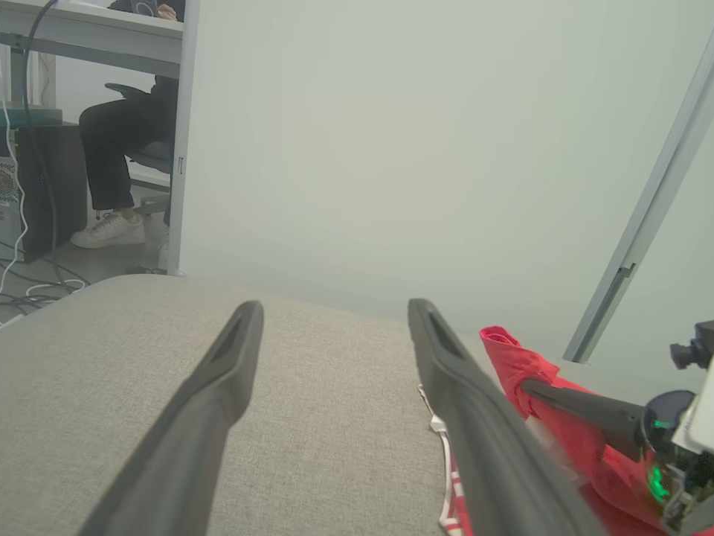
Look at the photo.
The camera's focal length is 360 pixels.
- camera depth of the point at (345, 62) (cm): 69.1
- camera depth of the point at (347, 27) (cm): 67.3
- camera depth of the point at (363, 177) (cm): 75.0
